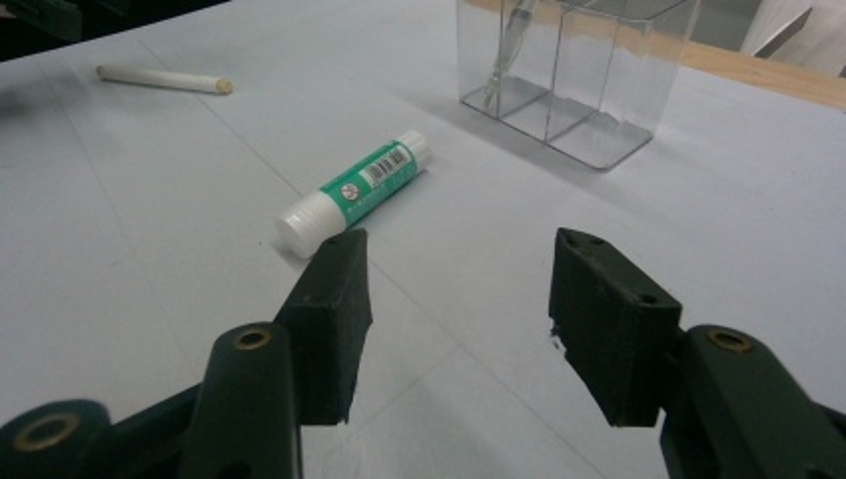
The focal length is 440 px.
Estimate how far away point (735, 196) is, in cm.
23.1
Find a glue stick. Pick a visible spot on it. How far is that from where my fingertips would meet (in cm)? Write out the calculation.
Where the fingertips would meet: at (456, 263), depth ≈ 11.2 cm
Glue stick: at (334, 206), depth ≈ 21.7 cm
Forward = object depth - fingertip depth = 21.7 - 11.2 = 10.5 cm
Right of the fingertips ≈ -5.3 cm
Down from the fingertips ≈ -2.2 cm
Total distance = √(forward² + right² + down²) = √(10.5² + (-5.3)² + (-2.2)²) = 12.0 cm
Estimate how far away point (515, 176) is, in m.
0.257
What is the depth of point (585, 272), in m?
0.086
